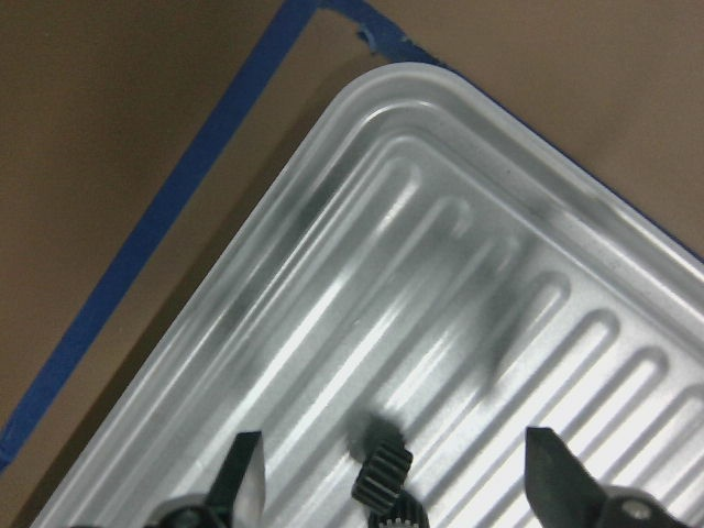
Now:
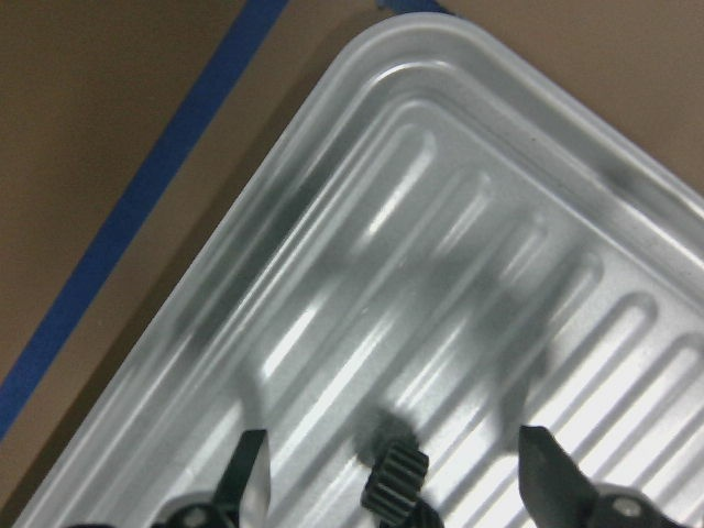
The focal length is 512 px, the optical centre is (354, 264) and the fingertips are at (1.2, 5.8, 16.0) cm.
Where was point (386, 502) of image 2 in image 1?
[374, 494]
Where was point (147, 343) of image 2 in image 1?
[164, 348]
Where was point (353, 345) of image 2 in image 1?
[347, 353]
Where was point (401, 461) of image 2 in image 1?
[387, 458]
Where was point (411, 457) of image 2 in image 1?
[397, 454]
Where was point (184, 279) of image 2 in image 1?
[200, 288]
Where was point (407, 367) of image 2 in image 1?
[395, 374]
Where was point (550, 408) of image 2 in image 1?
[524, 411]
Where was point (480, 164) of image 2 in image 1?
[460, 193]
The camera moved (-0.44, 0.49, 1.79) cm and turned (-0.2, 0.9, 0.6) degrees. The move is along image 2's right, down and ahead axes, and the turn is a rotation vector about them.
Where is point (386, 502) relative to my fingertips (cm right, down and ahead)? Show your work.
In image 1: (374, 494)
Lens distortion: small
Corrected for the turn = (374, 494) rotated by (0.2, -0.9, -0.6) degrees = (368, 492)
Parallax in x = 368 - 386 = -18 px
Pixels from centre = 368 - 354 = 14 px
Depth = (focal length * move right - pixels from centre * move ahead) / parallax = (512 * (-0.44) - 14 * 1.79) / (-18) = (-225.28 - 25.06) / (-18) = -250.34 / (-18) = 13.9 cm
Right of the camera = (x - centre x) * depth / focal length = (386 - 354) * 13.9 / 512 = 0.9 cm
Down from the camera = (y - centre y) * depth / focal length = (502 - 264) * 13.9 / 512 = 6.5 cm
From the fingertips = (right, down, depth) - fingertips = (0.9, 6.5, 13.9) - (1.2, 5.8, 16.0) = (-0.3, 0.7, -2.1) cm
If I closed now, would that point be between the fingertips? yes
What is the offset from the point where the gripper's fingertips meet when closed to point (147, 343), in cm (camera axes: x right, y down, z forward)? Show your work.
In image 1: (164, 348)
Lens distortion: small
Corrected for the turn = (164, 348) rotated by (0.2, -0.9, -0.6) degrees = (156, 349)
Parallax in x = 156 - 147 = 9 px, too small to triangulate
Estimated depth: about 14.9 cm
Right of the camera = (x - centre x) * depth / focal length = (147 - 354) * 14.9 / 512 = -6.0 cm
Down from the camera = (y - centre y) * depth / focal length = (343 - 264) * 14.9 / 512 = 2.3 cm
From the fingertips = (right, down, depth) - fingertips = (-6.0, 2.3, 14.9) - (1.2, 5.8, 16.0) = (-7.2, -3.5, -1.1) cm
If I closed now, would that point be between the fingertips? no
